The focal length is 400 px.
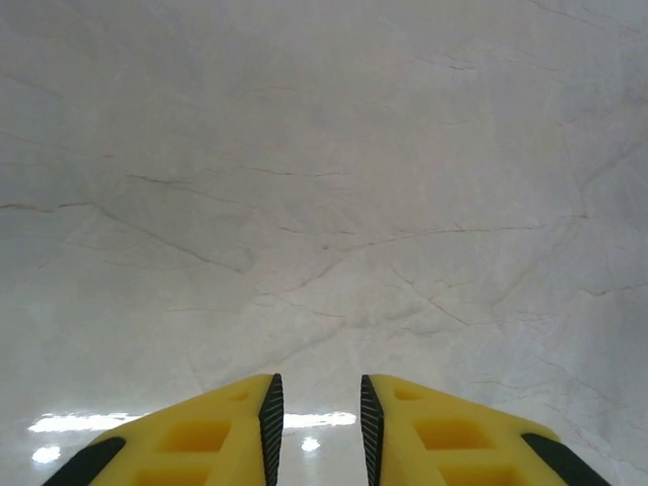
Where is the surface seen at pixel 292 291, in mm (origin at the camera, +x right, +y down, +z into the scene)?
(-11, 20, 171)

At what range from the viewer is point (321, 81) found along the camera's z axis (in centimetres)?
16.8

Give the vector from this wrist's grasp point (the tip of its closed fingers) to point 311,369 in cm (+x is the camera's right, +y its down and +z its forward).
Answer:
(-0.4, 2.1, 8.5)

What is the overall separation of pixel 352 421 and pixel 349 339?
0.040m

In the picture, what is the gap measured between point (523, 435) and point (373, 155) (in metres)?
0.138

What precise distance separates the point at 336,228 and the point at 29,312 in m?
0.119

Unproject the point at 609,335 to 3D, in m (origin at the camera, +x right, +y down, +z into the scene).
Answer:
(0.192, 0.060, 0.259)

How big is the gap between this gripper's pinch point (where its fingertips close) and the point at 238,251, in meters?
0.082

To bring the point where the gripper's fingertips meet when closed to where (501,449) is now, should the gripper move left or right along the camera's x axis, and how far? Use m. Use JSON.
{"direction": "right", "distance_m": 0.027}

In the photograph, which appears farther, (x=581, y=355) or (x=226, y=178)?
(x=581, y=355)

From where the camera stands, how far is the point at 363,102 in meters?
0.176

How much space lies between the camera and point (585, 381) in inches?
9.98

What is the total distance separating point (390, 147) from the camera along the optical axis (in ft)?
0.602

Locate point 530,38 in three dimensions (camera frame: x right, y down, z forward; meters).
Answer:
(0.113, -0.110, 0.211)

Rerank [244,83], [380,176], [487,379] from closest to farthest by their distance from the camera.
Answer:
[244,83] < [380,176] < [487,379]

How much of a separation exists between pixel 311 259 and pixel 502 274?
11.4 cm

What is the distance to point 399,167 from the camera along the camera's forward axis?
18.6 cm

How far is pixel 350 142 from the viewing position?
17.6 cm

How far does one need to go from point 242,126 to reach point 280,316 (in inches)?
3.14

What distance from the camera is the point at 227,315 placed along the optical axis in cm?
16.1

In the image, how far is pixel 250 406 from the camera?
0.073 metres

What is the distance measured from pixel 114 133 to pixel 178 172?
0.99 inches

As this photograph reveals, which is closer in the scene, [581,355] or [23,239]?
[23,239]

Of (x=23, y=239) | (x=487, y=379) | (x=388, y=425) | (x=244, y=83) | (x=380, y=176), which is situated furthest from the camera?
(x=487, y=379)

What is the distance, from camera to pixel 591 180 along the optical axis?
0.786ft

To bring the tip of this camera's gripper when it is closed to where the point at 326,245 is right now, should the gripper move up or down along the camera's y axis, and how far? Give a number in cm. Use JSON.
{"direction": "up", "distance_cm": 3.5}

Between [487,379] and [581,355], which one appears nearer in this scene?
[487,379]
